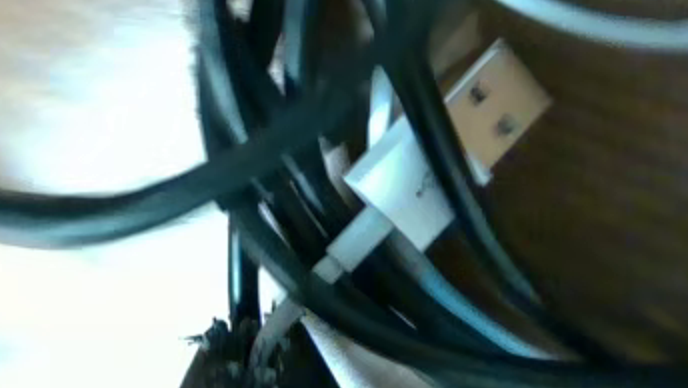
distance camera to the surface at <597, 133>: 9.7 cm
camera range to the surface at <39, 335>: 12.5 cm
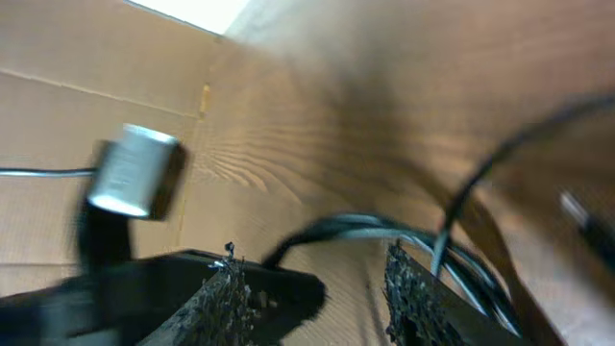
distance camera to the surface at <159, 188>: 13.7 cm
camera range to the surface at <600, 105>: 10.1 cm
